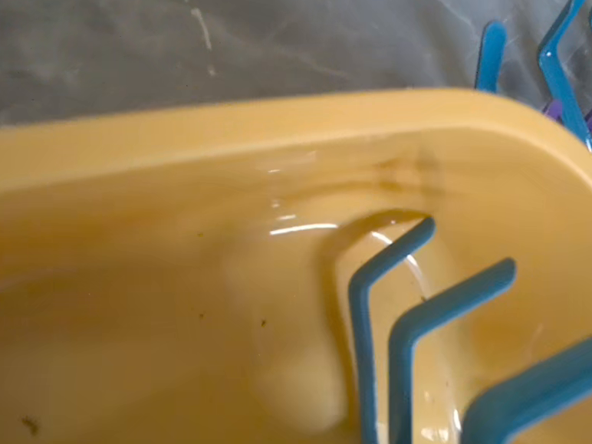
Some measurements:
1. How much depth separates the point at (277, 126) from the point at (391, 308)? Use a full sentence.
The depth offset of the point at (391, 308) relative to the point at (277, 126) is 2.8 inches.
2. What's the camera's distance to the point at (590, 182)? Use a full sentence.
The camera is separated from the point at (590, 182) by 3.2 inches.
3. Depth reading at the point at (446, 243)? Use a full sentence.
The camera depth at the point at (446, 243) is 5.0 inches.
4. between the point at (471, 52) and the point at (235, 83) which is further from camera
Use a full sentence.
Between the point at (471, 52) and the point at (235, 83), the more distant from the lens is the point at (471, 52).
5. Say how far the point at (235, 83) is from the point at (391, 308). Use a full sentence.
The point at (235, 83) and the point at (391, 308) sit about 2.6 inches from each other.
